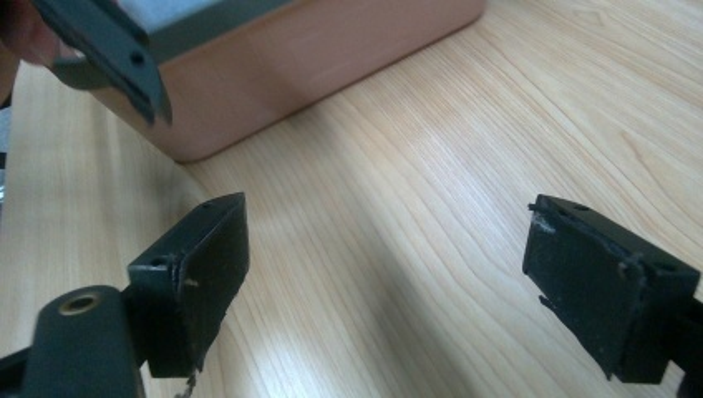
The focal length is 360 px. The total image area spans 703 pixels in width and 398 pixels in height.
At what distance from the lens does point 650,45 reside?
21.0 centimetres

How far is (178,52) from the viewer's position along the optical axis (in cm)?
16.7

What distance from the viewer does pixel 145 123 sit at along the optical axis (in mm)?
194

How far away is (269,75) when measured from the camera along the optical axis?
20.3 cm

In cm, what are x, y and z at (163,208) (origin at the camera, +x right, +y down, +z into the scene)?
(-11.5, 0.6, 22.1)

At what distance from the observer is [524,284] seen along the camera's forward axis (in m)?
0.158

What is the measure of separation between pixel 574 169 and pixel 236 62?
0.592ft

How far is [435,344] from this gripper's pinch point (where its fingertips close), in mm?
74

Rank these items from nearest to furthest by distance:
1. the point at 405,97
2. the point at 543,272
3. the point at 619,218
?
the point at 543,272
the point at 619,218
the point at 405,97

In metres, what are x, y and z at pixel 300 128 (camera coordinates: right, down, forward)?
(-0.032, -0.045, 0.231)

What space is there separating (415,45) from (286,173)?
12.0cm

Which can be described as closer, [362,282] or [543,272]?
[543,272]

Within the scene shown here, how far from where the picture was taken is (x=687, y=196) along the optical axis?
163 millimetres

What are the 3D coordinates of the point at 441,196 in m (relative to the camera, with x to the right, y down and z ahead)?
(0.047, -0.001, 0.187)

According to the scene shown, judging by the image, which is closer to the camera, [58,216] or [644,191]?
[644,191]

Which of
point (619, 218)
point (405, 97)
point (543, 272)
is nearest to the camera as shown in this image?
point (543, 272)

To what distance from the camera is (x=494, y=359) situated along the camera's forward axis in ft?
0.480

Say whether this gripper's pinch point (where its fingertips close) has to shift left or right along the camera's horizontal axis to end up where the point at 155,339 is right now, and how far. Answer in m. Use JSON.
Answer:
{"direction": "left", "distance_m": 0.044}

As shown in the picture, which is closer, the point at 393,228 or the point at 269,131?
the point at 393,228

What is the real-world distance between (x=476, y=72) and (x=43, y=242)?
29.2cm

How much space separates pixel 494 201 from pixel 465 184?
0.017 m

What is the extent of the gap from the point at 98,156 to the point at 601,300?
298mm

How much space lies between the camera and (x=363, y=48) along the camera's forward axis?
0.219m

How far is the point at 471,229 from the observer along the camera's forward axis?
0.175 metres

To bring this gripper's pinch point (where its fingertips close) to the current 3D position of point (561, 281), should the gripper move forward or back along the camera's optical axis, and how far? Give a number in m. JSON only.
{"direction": "back", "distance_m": 0.032}

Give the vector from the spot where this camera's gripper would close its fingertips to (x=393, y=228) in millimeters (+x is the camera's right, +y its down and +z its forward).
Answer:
(13, 8, 71)

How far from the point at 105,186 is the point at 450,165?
22.2 cm
